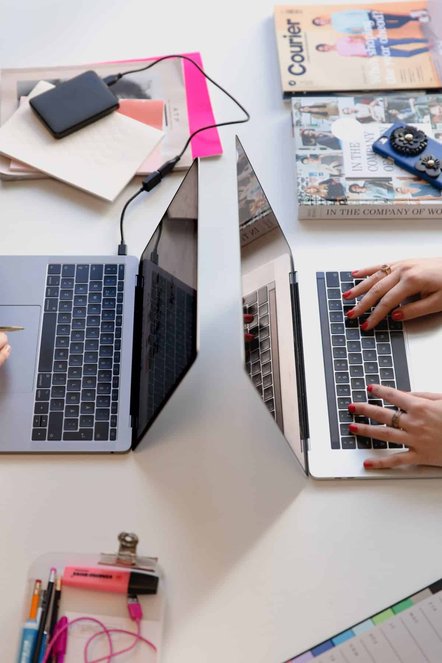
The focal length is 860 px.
The real width of the pink highlighter is roughly 3 centimeters.
In the real world, the longest dimension of the pink highlighter is about 12 centimeters.
Going straight from the black keyboard key seen at (47, 342) to the laptop keyboard seen at (356, 359) covers 44 centimeters.
